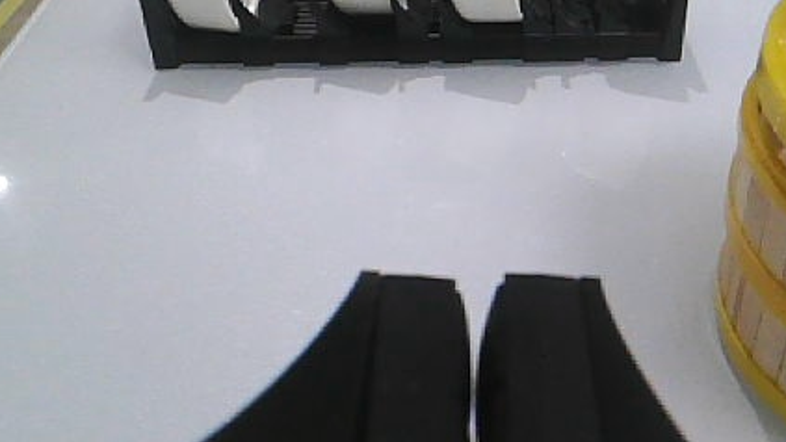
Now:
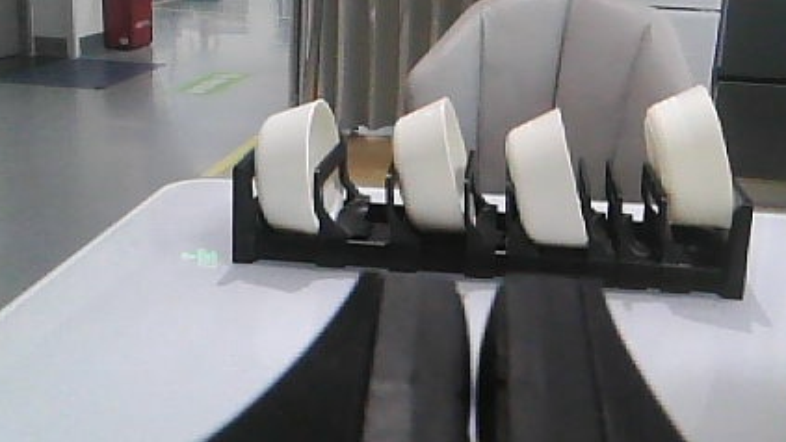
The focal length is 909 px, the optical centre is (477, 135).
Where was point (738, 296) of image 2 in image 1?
[676, 57]
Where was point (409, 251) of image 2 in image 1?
[338, 43]
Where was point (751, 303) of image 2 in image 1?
[689, 64]
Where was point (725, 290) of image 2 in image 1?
[663, 53]
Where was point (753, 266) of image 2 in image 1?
[693, 13]
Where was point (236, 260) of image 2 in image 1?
[159, 67]
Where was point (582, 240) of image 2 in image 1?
[517, 15]
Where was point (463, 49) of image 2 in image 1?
out of view
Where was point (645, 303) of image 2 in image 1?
[583, 76]
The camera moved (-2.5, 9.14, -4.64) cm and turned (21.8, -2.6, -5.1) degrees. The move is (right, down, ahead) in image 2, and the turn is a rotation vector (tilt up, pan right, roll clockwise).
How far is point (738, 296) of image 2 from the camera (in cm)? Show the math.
In image 1: (676, 57)
Lens distortion: small
Without the rotation = (676, 57) rotated by (-21.8, 2.6, 5.1) degrees = (721, 433)
Parallax in y = 433 − 296 = 137 px
Pixels from centre = 433 − 135 = 298 px
Depth = (focal length × move down − pixels from centre × move ahead) / parallax = (909 × 9.14 − 298 × (-4.64)) / 137 = (8308.26 − (-1382.72)) / 137 = 9690.98 / 137 = 70.7 cm
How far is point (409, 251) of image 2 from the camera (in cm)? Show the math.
In image 1: (338, 43)
Lens distortion: small
Without the rotation = (338, 43) rotated by (-21.8, 2.6, 5.1) degrees = (370, 384)
Parallax in y = 384 − 251 = 133 px
Pixels from centre = 384 − 135 = 249 px
Depth = (focal length × move down − pixels from centre × move ahead) / parallax = (909 × 9.14 − 249 × (-4.64)) / 133 = (8308.26 − (-1155.36)) / 133 = 9463.62 / 133 = 71.2 cm
